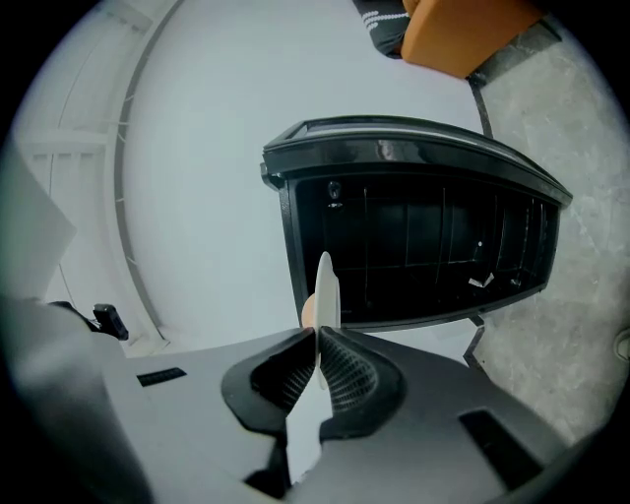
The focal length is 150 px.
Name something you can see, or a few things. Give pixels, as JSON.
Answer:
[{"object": "egg", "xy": [306, 310]}, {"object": "plate", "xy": [323, 295]}]

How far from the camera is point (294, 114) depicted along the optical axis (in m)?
0.463

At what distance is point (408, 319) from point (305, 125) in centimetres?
66.6

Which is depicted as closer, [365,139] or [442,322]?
[365,139]

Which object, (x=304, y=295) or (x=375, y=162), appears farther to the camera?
(x=304, y=295)

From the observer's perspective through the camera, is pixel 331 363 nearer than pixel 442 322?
Yes

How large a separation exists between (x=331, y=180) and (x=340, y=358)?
0.297 metres

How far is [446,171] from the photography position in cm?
21.8

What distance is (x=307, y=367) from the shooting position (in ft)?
0.300

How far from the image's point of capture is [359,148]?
0.650 ft

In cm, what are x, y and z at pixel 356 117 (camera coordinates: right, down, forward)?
(14.1, -47.2, 40.7)

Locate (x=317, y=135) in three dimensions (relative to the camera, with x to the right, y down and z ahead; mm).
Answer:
(1, -181, 196)

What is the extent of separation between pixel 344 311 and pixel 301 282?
0.151 meters

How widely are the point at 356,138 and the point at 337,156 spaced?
4.1 centimetres

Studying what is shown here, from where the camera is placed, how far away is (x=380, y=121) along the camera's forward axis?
15.71 inches

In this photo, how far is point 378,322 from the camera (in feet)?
1.083

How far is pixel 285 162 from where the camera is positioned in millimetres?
222

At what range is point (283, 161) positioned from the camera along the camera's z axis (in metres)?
0.220
